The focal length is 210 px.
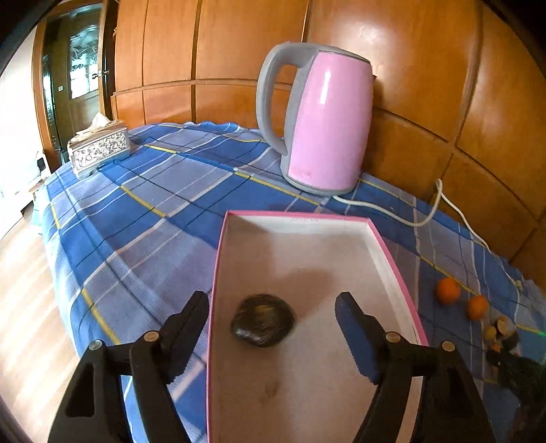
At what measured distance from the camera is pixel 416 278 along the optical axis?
0.233 metres

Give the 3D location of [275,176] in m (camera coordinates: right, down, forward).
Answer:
(0.008, -0.112, 0.370)

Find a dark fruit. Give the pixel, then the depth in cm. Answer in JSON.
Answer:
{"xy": [262, 320], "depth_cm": 15.1}

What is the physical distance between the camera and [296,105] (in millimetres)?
264

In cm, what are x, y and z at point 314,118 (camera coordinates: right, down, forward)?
(6.1, -17.0, 26.0)

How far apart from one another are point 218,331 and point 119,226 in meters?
0.217

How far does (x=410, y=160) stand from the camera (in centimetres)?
37.8

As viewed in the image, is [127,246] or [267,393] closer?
[267,393]

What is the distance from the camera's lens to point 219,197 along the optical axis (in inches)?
12.30

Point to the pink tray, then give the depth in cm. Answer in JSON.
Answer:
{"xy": [389, 261], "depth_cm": 21.1}

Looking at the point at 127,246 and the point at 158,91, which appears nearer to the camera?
the point at 127,246

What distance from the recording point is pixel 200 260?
22.2 cm

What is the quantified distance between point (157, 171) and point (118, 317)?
12.19 inches

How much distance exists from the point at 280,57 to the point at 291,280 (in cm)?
28.8

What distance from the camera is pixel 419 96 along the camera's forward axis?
283 mm

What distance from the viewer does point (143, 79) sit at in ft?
1.971

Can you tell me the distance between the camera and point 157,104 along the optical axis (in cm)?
65.5

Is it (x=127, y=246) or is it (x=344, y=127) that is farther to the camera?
(x=344, y=127)

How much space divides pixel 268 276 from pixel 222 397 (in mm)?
126
